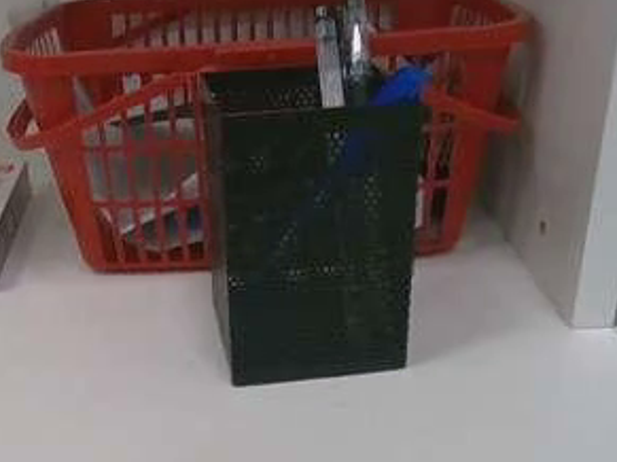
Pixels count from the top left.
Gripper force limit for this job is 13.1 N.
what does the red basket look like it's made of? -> It looks like it's made of plastic.
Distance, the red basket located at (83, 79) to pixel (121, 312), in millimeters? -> 109 millimeters
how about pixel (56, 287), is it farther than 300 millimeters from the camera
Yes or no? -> Yes
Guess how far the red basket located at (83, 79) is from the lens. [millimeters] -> 370 millimeters
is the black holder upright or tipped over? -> It's standing upright.
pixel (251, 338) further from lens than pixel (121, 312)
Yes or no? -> No
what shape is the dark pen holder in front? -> It's a tall rectangular box shape with an open top.
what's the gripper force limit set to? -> 13.1 N
